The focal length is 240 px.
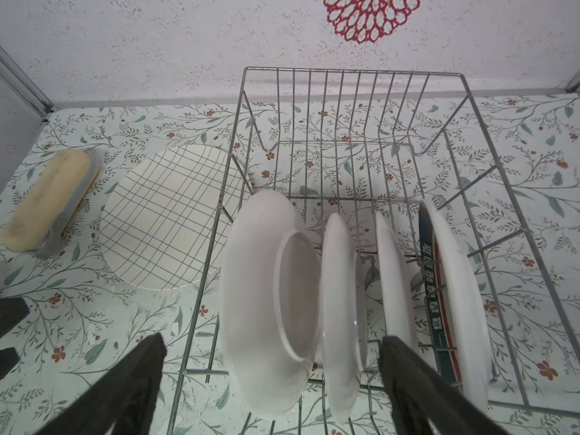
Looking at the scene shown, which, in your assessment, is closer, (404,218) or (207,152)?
(404,218)

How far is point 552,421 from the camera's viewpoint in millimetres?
289

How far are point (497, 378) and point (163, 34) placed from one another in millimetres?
713

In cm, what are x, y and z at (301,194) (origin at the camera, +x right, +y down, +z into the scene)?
(1.7, -3.8, 41.5)

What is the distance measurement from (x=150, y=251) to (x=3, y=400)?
9.05 inches

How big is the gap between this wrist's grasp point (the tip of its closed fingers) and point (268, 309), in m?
0.10

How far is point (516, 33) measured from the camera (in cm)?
47.2

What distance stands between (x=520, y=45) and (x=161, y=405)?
0.81 metres

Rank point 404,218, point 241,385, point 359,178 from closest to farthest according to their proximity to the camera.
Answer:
point 241,385 < point 404,218 < point 359,178

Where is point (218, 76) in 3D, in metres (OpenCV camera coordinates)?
(-0.158, -0.291, 0.519)

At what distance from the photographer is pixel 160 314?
329 mm

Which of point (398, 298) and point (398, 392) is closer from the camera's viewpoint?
point (398, 392)

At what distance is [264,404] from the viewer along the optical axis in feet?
0.61

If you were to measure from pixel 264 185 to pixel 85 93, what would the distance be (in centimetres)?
50.2

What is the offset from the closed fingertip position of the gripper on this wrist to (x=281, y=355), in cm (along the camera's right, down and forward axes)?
(0.0, 5.3, 9.8)

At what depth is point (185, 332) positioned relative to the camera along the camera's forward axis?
32.0 cm

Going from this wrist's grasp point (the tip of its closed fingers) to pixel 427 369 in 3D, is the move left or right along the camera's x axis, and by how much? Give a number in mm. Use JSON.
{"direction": "right", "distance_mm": 49}

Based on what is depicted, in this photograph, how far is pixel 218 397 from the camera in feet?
0.95

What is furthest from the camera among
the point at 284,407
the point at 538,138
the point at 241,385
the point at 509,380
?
the point at 538,138

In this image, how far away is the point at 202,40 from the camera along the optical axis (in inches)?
17.96

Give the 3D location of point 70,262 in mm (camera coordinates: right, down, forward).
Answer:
(-347, 66, 360)

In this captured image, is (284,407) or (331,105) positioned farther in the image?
(331,105)

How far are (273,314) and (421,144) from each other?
0.42 meters

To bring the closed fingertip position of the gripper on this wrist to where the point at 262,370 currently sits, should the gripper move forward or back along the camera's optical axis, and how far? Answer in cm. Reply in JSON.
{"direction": "forward", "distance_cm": 8.6}

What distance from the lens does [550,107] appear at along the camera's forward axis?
1.651 ft

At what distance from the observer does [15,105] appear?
1.638 ft

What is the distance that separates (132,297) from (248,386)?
0.26m
